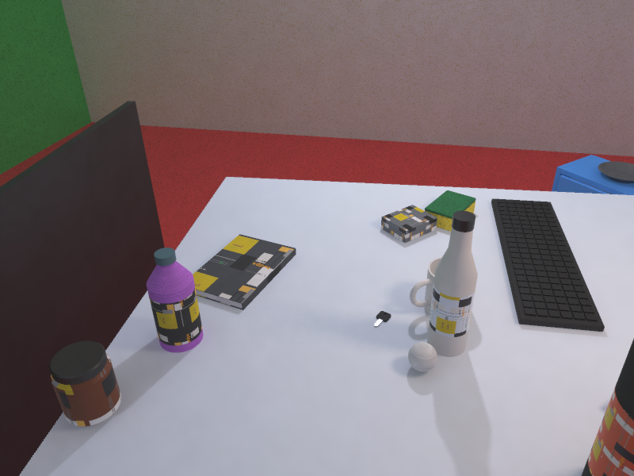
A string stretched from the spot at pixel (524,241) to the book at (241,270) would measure 564 millimeters.
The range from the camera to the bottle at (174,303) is 790 millimeters.
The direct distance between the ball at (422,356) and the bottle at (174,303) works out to 372 millimeters.
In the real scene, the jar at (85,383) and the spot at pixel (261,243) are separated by 474 millimeters, point to point.
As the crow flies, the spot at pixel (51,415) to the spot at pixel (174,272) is 534 millimeters.
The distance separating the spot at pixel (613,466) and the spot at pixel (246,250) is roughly 712 millimeters.
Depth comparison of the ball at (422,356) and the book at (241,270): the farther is the book.
